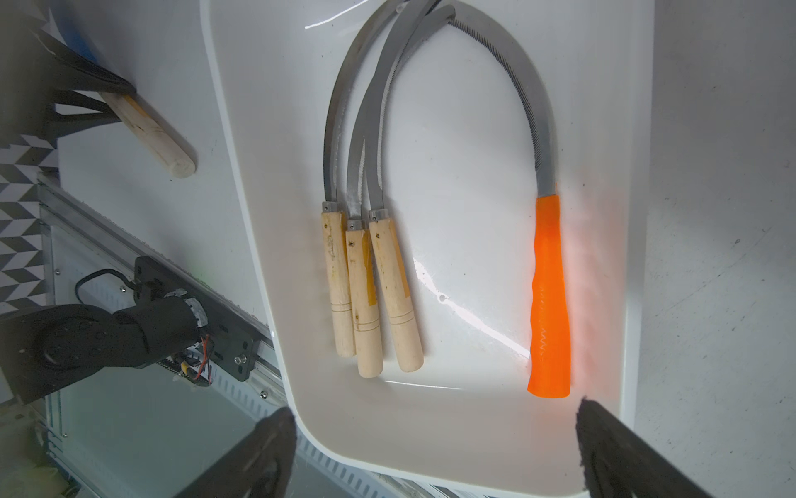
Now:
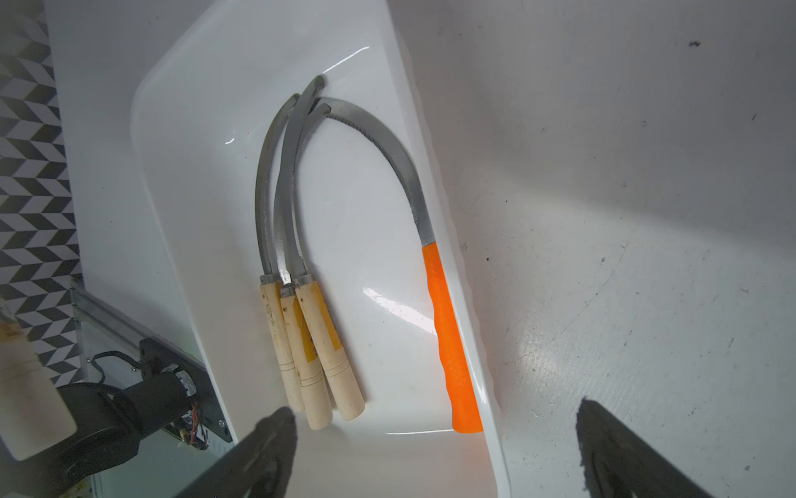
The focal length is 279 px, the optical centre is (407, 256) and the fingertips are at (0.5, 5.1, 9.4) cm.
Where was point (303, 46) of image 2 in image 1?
out of view
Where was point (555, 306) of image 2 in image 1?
[669, 282]
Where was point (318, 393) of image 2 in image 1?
[375, 340]
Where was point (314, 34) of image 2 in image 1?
out of view
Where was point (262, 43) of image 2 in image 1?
out of view
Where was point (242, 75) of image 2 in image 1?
out of view
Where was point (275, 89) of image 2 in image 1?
out of view
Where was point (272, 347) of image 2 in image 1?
[326, 284]
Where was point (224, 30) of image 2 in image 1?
out of view
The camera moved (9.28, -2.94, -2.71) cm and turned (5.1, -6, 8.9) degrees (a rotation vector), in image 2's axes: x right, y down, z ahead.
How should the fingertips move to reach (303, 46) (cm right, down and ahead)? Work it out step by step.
Same point in image 1: out of view, so can't triangulate
Estimated depth ≈ 20.4 cm
Right of the camera ≈ -7.7 cm
Down from the camera ≈ -14.4 cm
From the fingertips = (right, down, depth) - fingertips = (-7.7, -14.4, 20.4) - (0.5, 5.1, 9.4) = (-8.2, -19.5, 11.0) cm
Is that point where the fingertips would close? no
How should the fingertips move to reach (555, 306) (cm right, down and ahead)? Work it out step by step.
Same point in image 1: (669, 282)
Lens distortion: small
Corrected for the turn = (669, 282) rotated by (-5.1, 6, -8.9) degrees = (735, 263)
Disparity in x = 735 - 555 = 180 px
Pixels from centre = 735 - 407 = 328 px
Depth = (focal length · move right - pixels from centre · move ahead) / disparity = (279 · 9.28 - 328 · (-2.71)) / 180 = (2589.12 - (-888.88)) / 180 = 3478 / 180 = 19.3 cm
Right of the camera ≈ 10.2 cm
Down from the camera ≈ 3.2 cm
From the fingertips = (right, down, depth) - fingertips = (10.2, 3.2, 19.3) - (0.5, 5.1, 9.4) = (9.7, -1.9, 9.9) cm
Is that point where the fingertips would close? no
